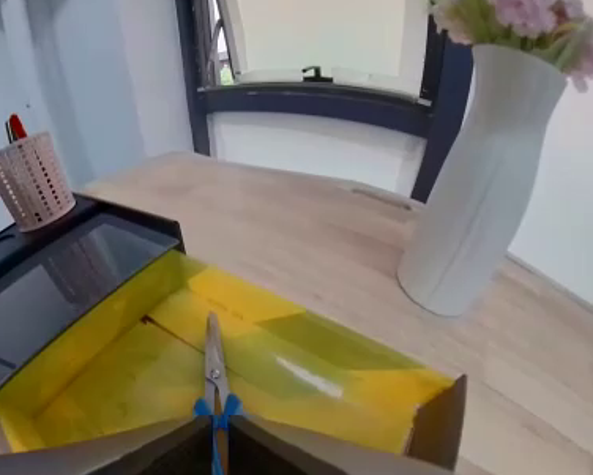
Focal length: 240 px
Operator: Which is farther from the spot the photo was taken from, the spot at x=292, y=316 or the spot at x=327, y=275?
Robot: The spot at x=327, y=275.
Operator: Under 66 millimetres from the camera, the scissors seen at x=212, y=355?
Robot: Nope.
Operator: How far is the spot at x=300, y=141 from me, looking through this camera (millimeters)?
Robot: 936 millimetres.
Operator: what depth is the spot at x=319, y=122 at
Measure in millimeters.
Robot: 866 millimetres.
